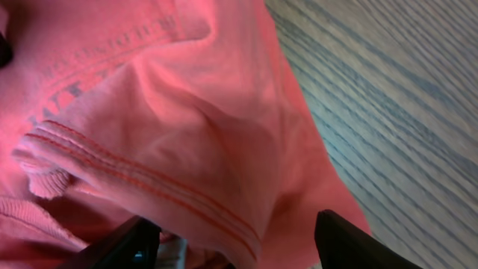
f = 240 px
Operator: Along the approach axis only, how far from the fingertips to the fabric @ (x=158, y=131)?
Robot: approximately 1.4 centimeters
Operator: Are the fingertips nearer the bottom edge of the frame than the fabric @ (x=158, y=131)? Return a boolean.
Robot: true
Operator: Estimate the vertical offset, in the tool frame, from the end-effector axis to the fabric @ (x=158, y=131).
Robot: 3.3 centimeters up
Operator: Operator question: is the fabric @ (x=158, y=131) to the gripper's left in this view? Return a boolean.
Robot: true
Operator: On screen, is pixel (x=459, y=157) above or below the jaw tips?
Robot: above
